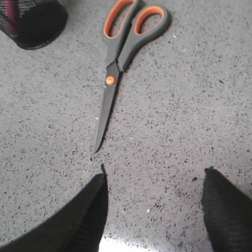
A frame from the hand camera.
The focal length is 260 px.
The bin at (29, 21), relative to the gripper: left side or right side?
Left.
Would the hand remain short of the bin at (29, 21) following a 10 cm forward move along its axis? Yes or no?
Yes.
